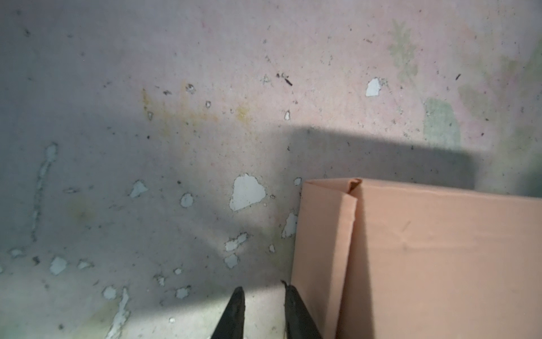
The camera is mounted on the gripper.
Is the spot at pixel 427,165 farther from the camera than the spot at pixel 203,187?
Yes

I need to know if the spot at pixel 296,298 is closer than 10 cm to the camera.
Yes

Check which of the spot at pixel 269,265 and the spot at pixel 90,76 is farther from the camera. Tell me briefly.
The spot at pixel 269,265, it's more distant.

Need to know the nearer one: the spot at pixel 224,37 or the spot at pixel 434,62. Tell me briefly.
The closer one is the spot at pixel 224,37.

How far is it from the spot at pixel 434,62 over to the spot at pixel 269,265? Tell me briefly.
Best guess: 16.6 cm.

